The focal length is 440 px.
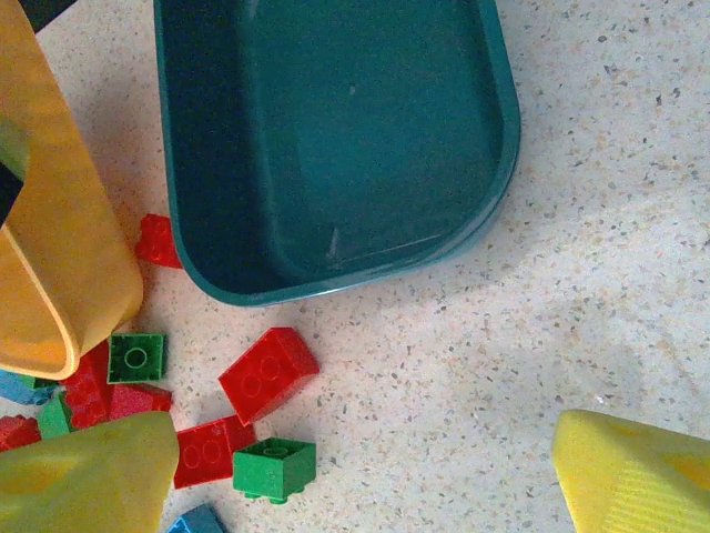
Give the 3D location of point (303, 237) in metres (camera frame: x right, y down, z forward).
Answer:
(-0.031, -0.020, 0.254)

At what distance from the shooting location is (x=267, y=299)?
182 mm

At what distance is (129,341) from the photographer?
28.8cm

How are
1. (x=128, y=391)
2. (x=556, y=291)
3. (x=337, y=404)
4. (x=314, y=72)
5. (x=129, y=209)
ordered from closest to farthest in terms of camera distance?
(x=556, y=291) → (x=337, y=404) → (x=314, y=72) → (x=128, y=391) → (x=129, y=209)

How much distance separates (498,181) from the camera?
0.147 metres

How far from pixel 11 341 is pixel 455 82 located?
0.306 m

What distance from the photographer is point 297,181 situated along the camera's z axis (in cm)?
25.9

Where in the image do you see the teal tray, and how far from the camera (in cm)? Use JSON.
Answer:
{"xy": [333, 133], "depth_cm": 25.2}

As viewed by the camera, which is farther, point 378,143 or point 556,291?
point 378,143

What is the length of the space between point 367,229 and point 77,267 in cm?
16.3

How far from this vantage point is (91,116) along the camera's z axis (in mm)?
361

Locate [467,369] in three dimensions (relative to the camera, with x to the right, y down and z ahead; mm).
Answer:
(54, 47, 209)

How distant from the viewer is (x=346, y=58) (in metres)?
0.253

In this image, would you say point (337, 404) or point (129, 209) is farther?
point (129, 209)

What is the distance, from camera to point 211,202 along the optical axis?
23.1cm

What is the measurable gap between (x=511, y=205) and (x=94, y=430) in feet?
0.616

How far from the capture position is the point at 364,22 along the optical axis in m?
0.250

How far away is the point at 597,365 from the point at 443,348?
68mm
